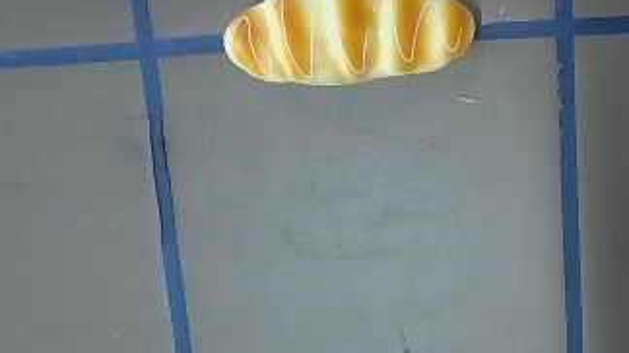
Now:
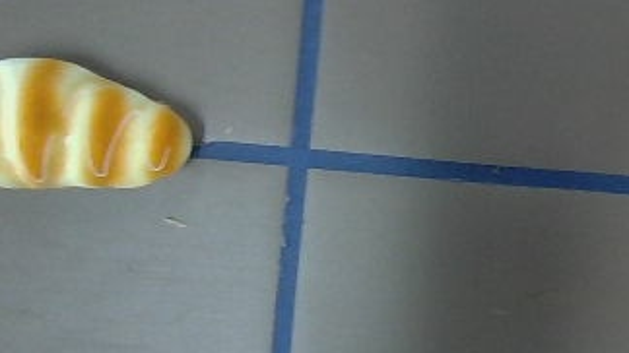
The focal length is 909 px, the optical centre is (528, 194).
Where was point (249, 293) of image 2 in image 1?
[536, 155]
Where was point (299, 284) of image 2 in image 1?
[578, 141]
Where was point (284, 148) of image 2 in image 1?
[550, 21]
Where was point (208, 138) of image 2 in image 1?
[485, 21]
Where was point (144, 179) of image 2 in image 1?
[443, 60]
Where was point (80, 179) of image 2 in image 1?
[392, 67]
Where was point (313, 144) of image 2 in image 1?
[575, 14]
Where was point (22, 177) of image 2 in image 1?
[345, 71]
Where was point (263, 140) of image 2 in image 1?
[532, 17]
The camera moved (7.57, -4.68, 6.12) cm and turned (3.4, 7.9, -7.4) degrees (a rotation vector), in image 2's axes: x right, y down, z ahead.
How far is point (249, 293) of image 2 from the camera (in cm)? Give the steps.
In image 1: (536, 155)
Lens distortion: small
Without the rotation = (536, 155) rotated by (-3.4, -7.9, 7.4) degrees = (412, 202)
Parallax in x = 412 - 249 = 163 px
Pixels from centre = 412 - 528 = -116 px
Depth = (focal length * move right - pixels from centre * move ahead) / parallax = (909 * 7.57 - (-116) * 6.12) / 163 = (6881.13 - (-709.92)) / 163 = 7591.05 / 163 = 46.6 cm
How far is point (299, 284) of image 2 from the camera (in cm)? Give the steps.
In image 1: (578, 141)
Lens distortion: small
Without the rotation = (578, 141) rotated by (-3.4, -7.9, 7.4) degrees = (456, 194)
Parallax in x = 456 - 299 = 157 px
Pixels from centre = 456 - 528 = -72 px
Depth = (focal length * move right - pixels from centre * move ahead) / parallax = (909 * 7.57 - (-72) * 6.12) / 157 = (6881.13 - (-440.64)) / 157 = 7321.77 / 157 = 46.6 cm
